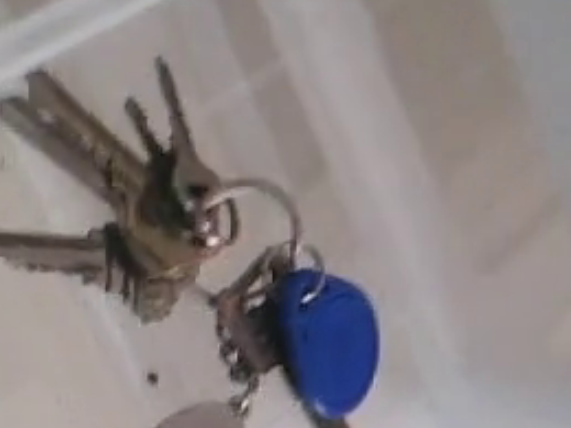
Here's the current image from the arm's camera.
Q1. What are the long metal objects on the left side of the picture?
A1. Several metal keys

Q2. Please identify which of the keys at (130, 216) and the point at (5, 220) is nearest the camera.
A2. the keys at (130, 216)

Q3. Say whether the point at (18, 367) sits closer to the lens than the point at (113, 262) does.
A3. no

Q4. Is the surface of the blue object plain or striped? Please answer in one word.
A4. Plain

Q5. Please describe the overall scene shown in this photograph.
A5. A bunch of metal keys and a blue plastic fob are joined by metal rings against a pale surface. The background is blurry, with beige and whitish bands running across it. The keys fan out towards the left, while the fob lies to their lower right.

